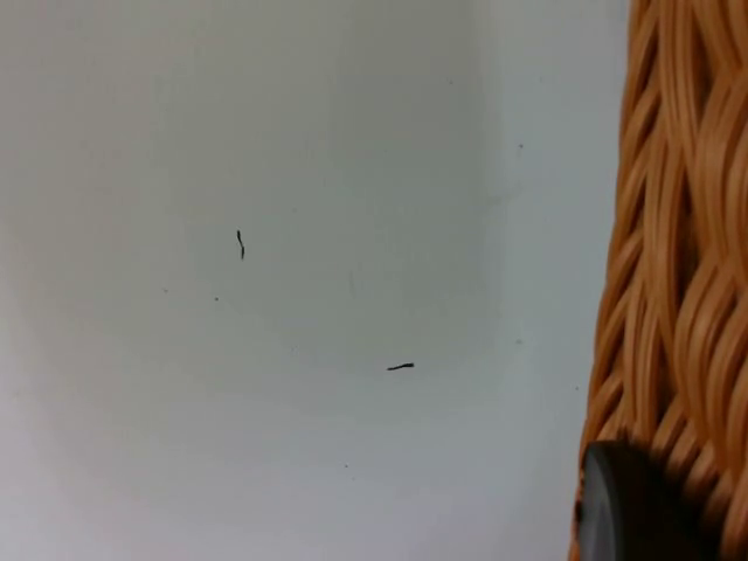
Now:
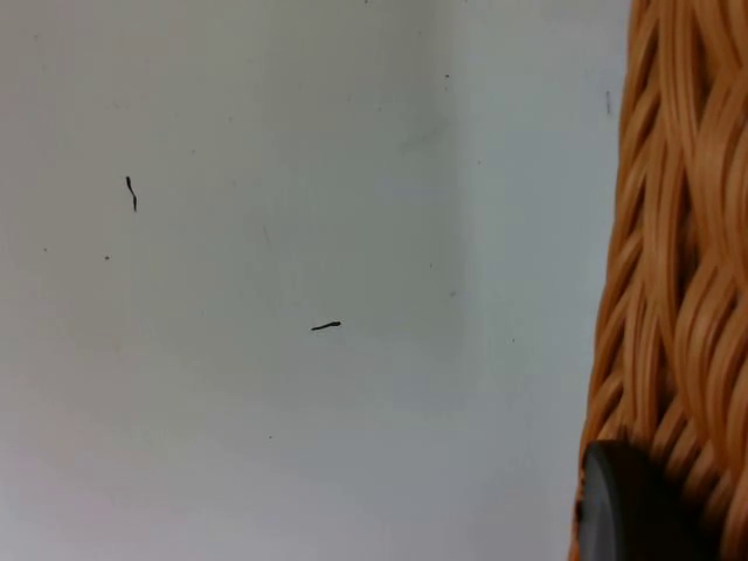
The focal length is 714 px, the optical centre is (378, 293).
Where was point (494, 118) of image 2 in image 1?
[560, 184]
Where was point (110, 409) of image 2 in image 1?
[210, 431]
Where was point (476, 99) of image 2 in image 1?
[543, 168]
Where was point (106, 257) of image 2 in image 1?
[216, 298]
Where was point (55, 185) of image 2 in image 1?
[178, 237]
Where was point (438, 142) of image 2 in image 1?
[508, 205]
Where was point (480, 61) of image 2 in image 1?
[549, 134]
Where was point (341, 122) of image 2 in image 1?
[421, 186]
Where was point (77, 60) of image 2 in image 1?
[203, 133]
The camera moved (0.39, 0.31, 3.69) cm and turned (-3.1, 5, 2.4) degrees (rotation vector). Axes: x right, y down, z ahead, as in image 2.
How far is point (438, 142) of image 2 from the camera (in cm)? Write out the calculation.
In image 1: (508, 205)
Lens distortion: small
With the camera's turn undone = (508, 205) rotated by (3.1, -5, -2.4) degrees = (441, 163)
Parallax in y = 163 - 142 = 21 px
Pixels from centre = 163 - 293 = -130 px
Depth = (focal length · move down - pixels from centre · move ahead) / parallax = (714 · 0.31 - (-130) · 3.69) / 21 = (221.34 - (-479.7)) / 21 = 701.04 / 21 = 33.4 cm
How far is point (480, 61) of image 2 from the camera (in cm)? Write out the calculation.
In image 1: (549, 134)
Lens distortion: small
With the camera's turn undone = (549, 134) rotated by (3.1, -5, -2.4) degrees = (479, 90)
Parallax in y = 90 - 61 = 29 px
Pixels from centre = 90 - 293 = -203 px
Depth = (focal length · move down - pixels from centre · move ahead) / parallax = (714 · 0.31 - (-203) · 3.69) / 29 = (221.34 - (-749.07)) / 29 = 970.41 / 29 = 33.5 cm
